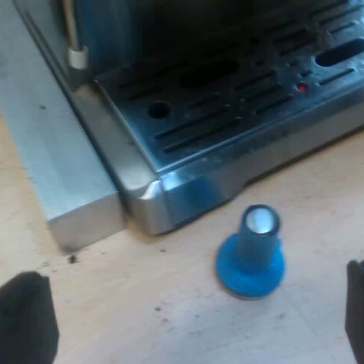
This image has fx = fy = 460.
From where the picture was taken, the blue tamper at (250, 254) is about 0.297 metres away.
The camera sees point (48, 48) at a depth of 0.393 metres.
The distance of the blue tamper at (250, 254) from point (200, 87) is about 0.149 metres.
